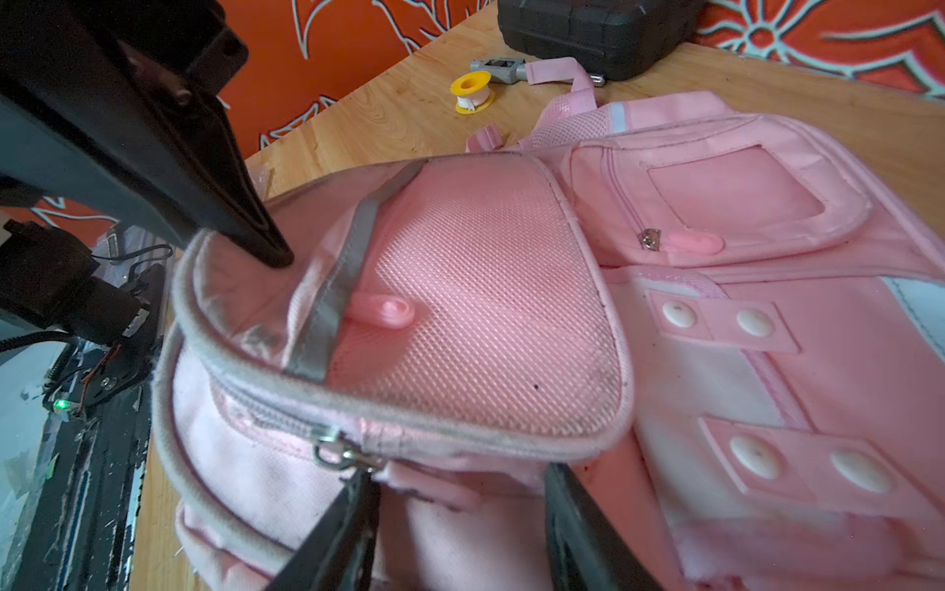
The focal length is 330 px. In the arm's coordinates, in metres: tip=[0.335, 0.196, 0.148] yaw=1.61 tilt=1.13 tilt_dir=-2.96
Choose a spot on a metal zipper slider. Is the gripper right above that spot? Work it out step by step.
Metal zipper slider: at (647, 237)
Spot straight below the gripper: (457, 473)
Gap right in the picture: about 0.097 m
Gap up in the picture: about 0.120 m
Picture right, in the arm's axes = (cos(yaw), sin(yaw)) = (cos(1.61), sin(1.61)) = (-0.039, 0.999)
Picture up, in the arm's axes = (-sin(yaw), cos(yaw)) = (-0.999, -0.039)
Move = gap right * picture right + gap up * picture up = 0.097 * (-0.039, 0.999) + 0.120 * (-0.999, -0.039) = (-0.124, 0.092) m
Target = tip + move = (0.335, 0.196) + (-0.124, 0.092) = (0.211, 0.288) m
Length of the move = sqrt((-0.124)^2 + 0.092^2) = 0.154 m
Lined up (within 0.02 m)? 0.154 >= 0.02, so no
